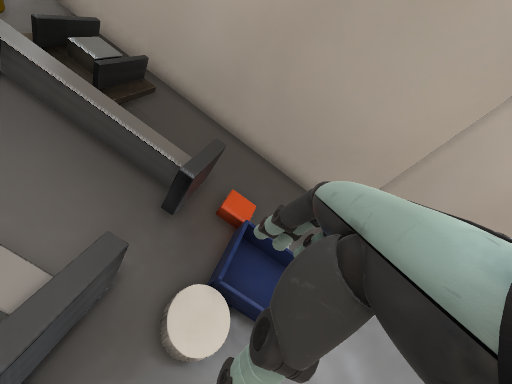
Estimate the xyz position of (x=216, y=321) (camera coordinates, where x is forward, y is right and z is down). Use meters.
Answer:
(0.233, -0.040, 0.133)

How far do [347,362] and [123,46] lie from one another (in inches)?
27.25

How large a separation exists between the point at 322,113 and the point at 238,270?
0.32 metres

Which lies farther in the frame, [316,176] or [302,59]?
[316,176]

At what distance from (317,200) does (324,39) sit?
373mm

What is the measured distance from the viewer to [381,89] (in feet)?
1.27

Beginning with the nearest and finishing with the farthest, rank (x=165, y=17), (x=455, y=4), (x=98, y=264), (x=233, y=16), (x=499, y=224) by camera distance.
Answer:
(x=98, y=264) < (x=455, y=4) < (x=233, y=16) < (x=165, y=17) < (x=499, y=224)

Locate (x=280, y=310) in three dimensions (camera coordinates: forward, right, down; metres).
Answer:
(0.080, 0.009, 0.042)

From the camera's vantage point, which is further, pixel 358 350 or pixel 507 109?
pixel 507 109

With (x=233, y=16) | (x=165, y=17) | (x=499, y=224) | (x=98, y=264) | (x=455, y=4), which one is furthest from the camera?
(x=499, y=224)

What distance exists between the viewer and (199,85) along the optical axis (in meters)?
0.47

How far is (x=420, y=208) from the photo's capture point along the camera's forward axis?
2.69 inches

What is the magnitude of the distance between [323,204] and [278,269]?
266 mm

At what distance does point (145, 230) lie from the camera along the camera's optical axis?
275 millimetres

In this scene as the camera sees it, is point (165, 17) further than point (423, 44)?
Yes

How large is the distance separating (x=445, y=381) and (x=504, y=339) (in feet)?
0.05

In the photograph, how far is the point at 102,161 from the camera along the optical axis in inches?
11.80

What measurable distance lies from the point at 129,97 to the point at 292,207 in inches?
15.29

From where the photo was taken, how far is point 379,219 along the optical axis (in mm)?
69

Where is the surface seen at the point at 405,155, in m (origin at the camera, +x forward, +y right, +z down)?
(0.434, 0.285, -0.070)

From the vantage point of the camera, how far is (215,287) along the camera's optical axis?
0.26 m

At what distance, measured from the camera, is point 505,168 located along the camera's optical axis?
442 mm

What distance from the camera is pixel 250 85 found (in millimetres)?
444
